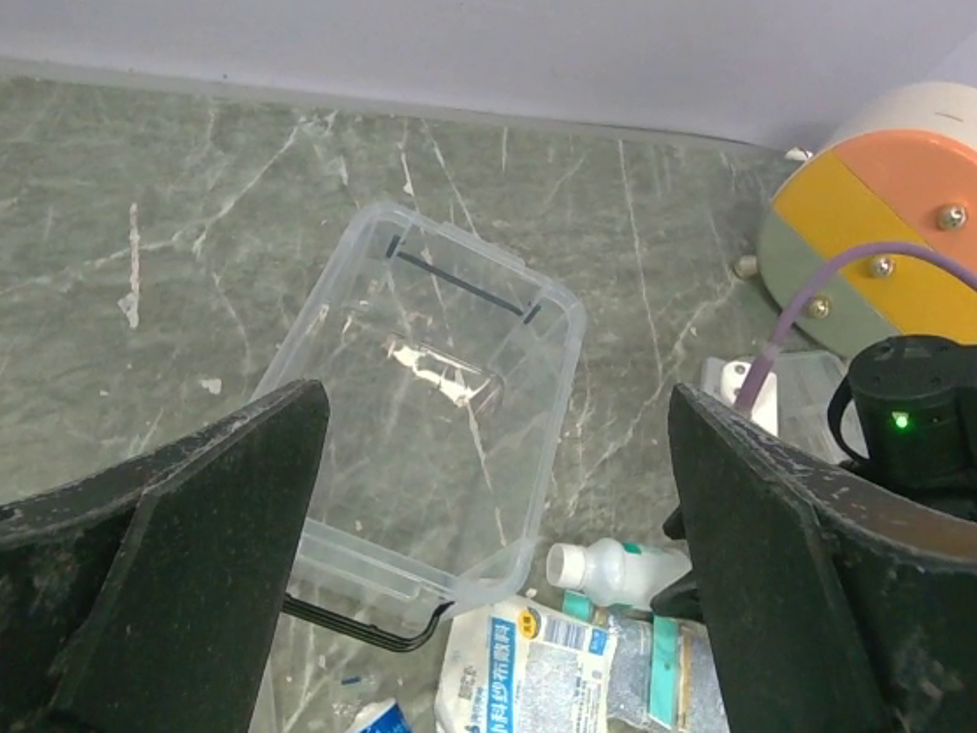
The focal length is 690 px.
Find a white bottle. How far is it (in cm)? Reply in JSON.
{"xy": [612, 573], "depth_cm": 46.4}
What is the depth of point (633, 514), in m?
0.544
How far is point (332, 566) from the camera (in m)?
0.327
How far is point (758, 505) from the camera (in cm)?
9.3
